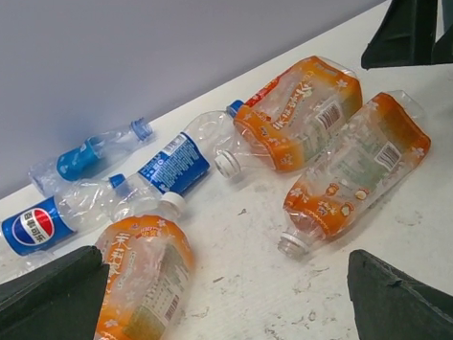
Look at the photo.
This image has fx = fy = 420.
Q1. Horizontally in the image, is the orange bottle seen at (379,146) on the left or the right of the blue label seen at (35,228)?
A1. Right.

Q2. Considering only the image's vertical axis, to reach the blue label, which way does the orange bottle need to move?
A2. Down.

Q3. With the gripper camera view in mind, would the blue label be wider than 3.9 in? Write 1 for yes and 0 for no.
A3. 0

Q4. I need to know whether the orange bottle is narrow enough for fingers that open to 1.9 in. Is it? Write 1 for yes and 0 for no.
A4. 0

